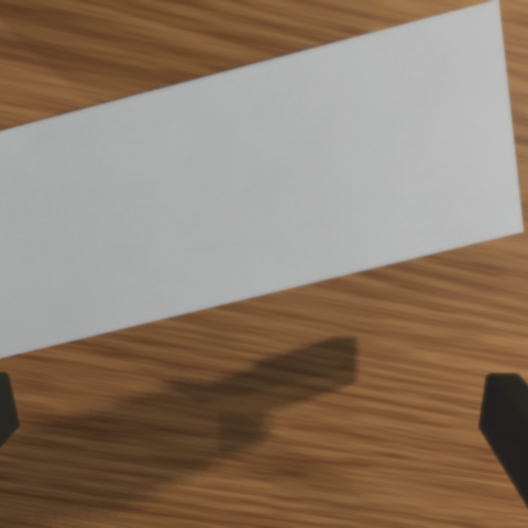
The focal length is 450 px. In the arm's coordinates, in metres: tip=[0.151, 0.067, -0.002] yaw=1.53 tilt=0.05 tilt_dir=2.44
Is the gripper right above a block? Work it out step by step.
Block: pixel (229, 186)
Where the gripper would land: (255, 334)
Offset right in the picture ~ -0.003 m
Offset up in the picture ~ 0.047 m
Picture right, in the arm's axes = (cos(yaw), sin(yaw)) = (cos(1.53), sin(1.53)) = (0.041, 0.999)
Picture up, in the arm's axes = (-sin(yaw), cos(yaw)) = (-0.999, 0.041)
Move = offset right * picture right + offset up * picture up = -0.003 * (0.041, 0.999) + 0.047 * (-0.999, 0.041) = (-0.047, -0.001) m
New position = tip + move = (0.151, 0.067) + (-0.047, -0.001) = (0.104, 0.066) m
Length of the move = sqrt((-0.047)**2 + (-0.001)**2) = 0.047 m
Lined up (within 0.02 m)? 0.047 >= 0.02, so no
